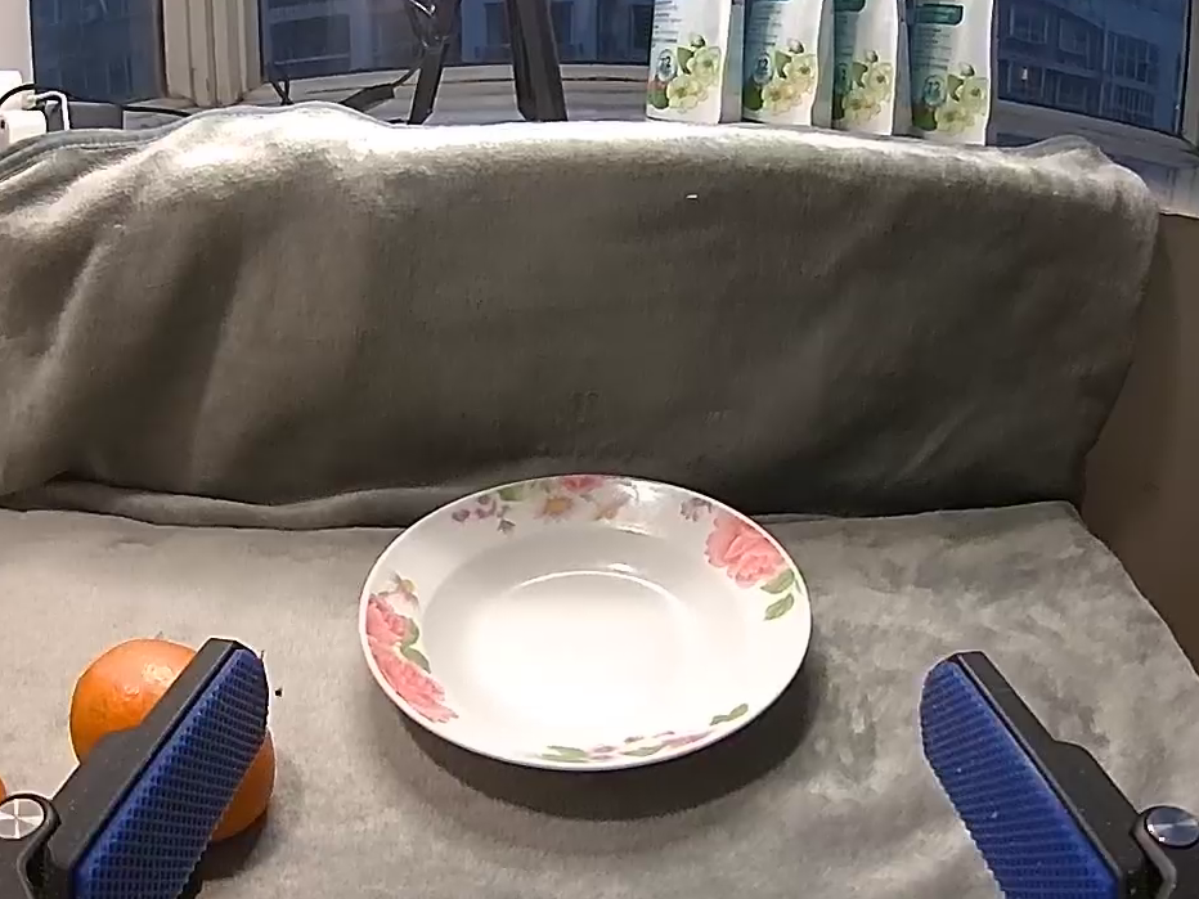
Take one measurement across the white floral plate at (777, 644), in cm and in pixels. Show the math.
Actual size ≈ 17.3 cm
Opposite edges: (360, 623), (811, 623)
Size in the image = 811 - 360 = 451 px
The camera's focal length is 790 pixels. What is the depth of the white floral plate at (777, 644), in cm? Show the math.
Depth = focal length · actual size / size in the image = 790 · 17.3 / 451 = 30.3 cm
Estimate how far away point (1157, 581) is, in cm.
45.2
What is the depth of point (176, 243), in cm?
33.9
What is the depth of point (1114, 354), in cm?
36.2
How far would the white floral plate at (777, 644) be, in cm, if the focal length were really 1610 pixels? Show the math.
Depth = focal length · actual size / size in the image = 1610 · 17.3 / 451 = 61.8 cm
